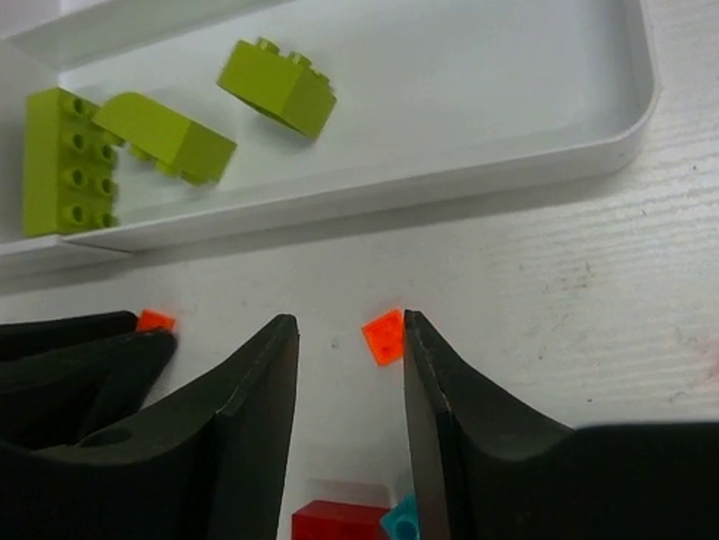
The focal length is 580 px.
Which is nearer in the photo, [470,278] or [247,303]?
[470,278]

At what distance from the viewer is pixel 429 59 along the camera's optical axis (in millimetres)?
219

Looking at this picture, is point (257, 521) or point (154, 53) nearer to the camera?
point (257, 521)

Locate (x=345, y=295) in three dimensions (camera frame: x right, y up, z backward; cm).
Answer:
(-0.5, -1.0, -22.5)

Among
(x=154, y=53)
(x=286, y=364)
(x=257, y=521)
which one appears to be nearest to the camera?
(x=257, y=521)

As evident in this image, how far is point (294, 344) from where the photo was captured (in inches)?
5.57

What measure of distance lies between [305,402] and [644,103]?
15.8 cm

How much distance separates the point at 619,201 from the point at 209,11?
0.187 metres

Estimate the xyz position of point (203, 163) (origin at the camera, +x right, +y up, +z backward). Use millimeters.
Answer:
(-63, 43, -234)

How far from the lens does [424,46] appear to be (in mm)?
219

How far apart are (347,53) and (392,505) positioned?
174mm

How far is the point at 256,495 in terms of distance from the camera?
97 mm

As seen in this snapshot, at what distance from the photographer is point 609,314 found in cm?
19.0

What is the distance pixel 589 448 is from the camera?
33 millimetres

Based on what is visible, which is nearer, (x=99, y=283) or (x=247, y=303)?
(x=247, y=303)

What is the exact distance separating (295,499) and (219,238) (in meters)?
0.111

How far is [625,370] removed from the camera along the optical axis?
0.187 m

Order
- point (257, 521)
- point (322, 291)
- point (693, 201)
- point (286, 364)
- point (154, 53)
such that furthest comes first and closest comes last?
point (154, 53), point (322, 291), point (693, 201), point (286, 364), point (257, 521)

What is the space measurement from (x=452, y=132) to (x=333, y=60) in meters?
0.060

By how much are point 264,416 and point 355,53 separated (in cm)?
17.0

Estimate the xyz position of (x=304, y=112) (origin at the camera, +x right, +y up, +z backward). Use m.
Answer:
(-0.021, 0.059, -0.216)

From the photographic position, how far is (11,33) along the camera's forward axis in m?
0.260

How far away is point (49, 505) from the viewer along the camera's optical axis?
0.140 ft
